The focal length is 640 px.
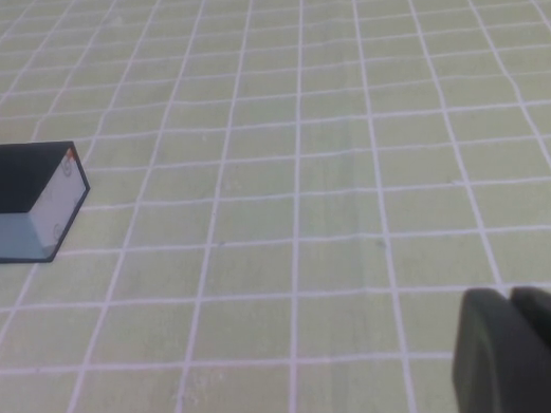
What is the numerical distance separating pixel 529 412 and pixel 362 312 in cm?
23.0

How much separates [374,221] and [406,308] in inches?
2.47

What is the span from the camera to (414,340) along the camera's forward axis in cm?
28.8

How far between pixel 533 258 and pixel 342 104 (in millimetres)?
183

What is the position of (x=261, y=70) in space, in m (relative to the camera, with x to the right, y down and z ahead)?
(-0.011, -0.107, 0.508)

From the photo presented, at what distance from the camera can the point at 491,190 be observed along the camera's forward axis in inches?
14.03

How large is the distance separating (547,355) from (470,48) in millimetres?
434

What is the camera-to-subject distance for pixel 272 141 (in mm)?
424

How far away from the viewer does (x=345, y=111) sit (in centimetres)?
44.2

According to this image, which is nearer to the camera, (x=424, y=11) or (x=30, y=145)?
(x=30, y=145)

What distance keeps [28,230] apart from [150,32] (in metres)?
0.304

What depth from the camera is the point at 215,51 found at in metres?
0.545

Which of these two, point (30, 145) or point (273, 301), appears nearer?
point (273, 301)

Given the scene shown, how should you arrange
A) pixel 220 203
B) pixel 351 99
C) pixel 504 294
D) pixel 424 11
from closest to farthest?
pixel 504 294 < pixel 220 203 < pixel 351 99 < pixel 424 11

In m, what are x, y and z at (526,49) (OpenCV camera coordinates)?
(0.181, -0.114, 0.474)

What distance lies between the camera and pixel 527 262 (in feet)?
1.034

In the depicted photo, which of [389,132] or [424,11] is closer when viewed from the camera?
[389,132]

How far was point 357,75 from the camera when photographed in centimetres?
47.9

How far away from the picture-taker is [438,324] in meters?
0.293

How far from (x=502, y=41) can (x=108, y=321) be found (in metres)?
0.353

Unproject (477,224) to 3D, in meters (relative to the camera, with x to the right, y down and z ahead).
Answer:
(0.105, 0.009, 0.338)

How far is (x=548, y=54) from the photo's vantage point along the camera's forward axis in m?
0.464

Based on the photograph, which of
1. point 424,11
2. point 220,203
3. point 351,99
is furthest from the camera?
point 424,11
